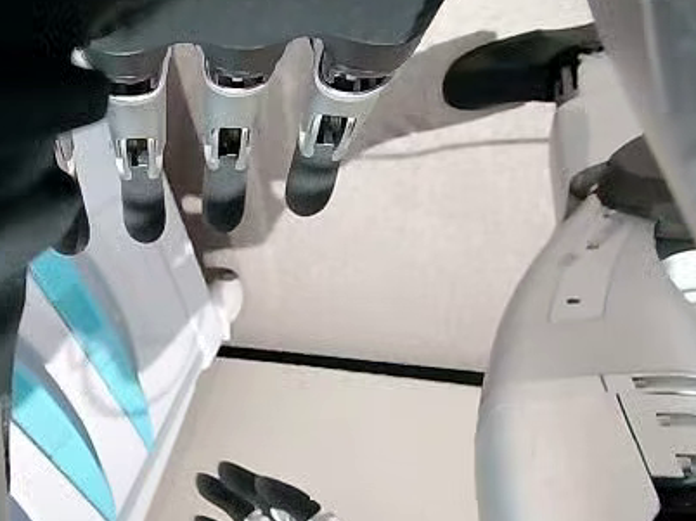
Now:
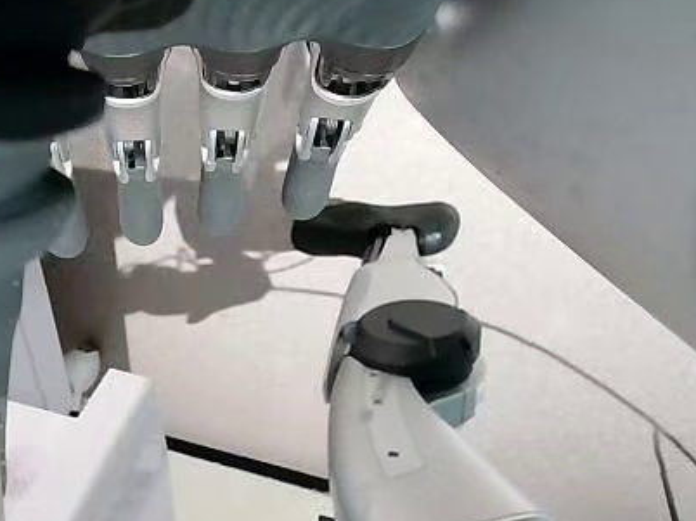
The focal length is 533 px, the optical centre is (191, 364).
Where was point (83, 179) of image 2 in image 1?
hidden
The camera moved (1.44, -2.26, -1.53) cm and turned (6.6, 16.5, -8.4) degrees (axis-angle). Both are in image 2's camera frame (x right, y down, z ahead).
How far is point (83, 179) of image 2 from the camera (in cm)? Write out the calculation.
Same point in image 1: hidden, so can't triangulate
Estimated depth: about 83.0 cm
